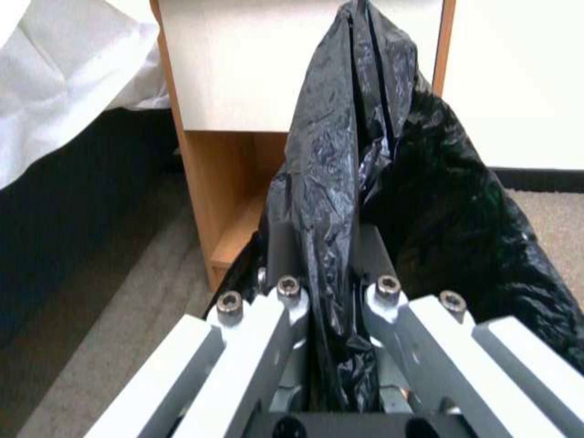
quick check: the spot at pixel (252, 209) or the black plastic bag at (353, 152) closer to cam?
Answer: Should be the black plastic bag at (353, 152).
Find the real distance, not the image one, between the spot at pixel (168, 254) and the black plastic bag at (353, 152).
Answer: The distance is about 69.1 cm.
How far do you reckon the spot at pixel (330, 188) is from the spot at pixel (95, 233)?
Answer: Estimated: 45.5 cm.
